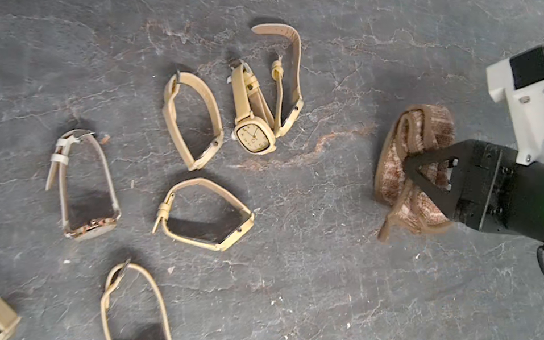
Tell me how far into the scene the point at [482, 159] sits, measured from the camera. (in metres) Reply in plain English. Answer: About 0.31 m.
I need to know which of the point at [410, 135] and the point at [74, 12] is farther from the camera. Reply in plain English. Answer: The point at [410, 135], it's more distant.
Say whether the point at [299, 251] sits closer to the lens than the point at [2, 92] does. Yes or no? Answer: No
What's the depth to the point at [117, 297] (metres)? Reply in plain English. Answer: Roughly 0.29 m.
